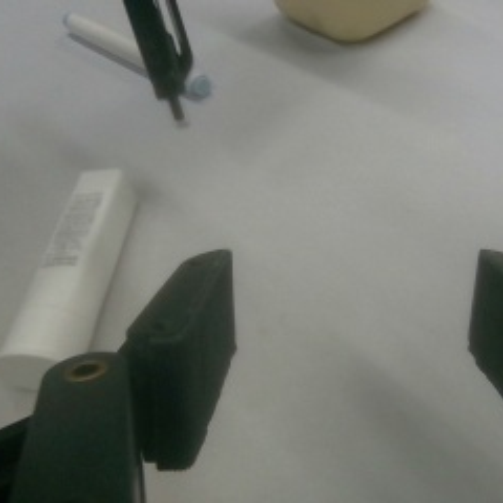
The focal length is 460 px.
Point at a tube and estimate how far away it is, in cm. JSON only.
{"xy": [70, 273], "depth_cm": 15.6}
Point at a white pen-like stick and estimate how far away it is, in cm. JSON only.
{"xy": [114, 45], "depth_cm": 28.2}
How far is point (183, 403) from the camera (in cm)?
6.8
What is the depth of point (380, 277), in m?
0.170
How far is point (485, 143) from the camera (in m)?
0.208
